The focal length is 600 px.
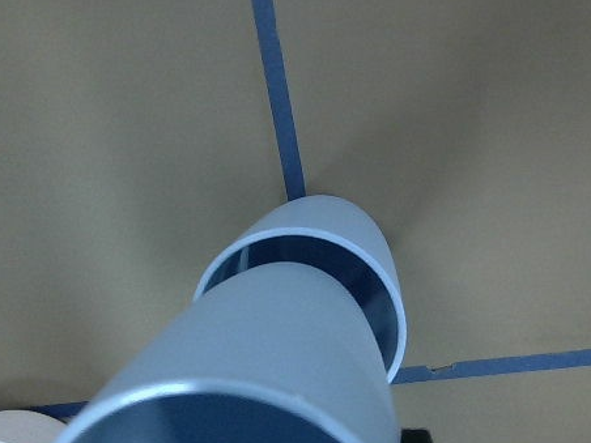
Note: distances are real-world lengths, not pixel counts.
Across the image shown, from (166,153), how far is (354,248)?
133mm

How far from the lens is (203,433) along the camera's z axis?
195 millimetres

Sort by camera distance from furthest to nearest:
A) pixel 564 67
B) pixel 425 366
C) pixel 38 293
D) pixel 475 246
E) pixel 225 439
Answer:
pixel 38 293
pixel 425 366
pixel 475 246
pixel 564 67
pixel 225 439

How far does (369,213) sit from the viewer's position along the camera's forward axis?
1.007ft

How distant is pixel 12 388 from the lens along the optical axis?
37.3cm

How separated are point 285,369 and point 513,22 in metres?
0.21

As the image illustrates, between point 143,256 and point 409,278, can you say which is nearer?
point 409,278

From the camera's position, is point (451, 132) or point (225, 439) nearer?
point (225, 439)

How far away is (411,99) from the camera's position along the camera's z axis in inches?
11.36

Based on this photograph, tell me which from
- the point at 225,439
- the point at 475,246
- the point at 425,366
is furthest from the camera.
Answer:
the point at 425,366

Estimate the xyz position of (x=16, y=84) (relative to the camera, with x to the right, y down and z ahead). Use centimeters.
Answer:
(-14.0, -6.9, 32.1)

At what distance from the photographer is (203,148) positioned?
31.3cm

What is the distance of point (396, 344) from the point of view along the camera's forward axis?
0.786ft

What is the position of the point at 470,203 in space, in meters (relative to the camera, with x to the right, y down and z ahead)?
(0.087, -0.009, 0.297)

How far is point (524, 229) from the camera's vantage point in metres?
0.29

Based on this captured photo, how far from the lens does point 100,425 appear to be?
0.16 m

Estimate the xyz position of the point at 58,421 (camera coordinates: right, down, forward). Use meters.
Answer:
(-0.141, 0.119, 0.369)

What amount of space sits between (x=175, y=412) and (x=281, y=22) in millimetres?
185

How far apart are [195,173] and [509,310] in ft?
0.58

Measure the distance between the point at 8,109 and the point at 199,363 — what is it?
0.815 ft

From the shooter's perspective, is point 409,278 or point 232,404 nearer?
point 232,404

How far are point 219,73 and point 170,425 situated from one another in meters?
0.18

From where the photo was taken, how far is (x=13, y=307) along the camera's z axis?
358mm
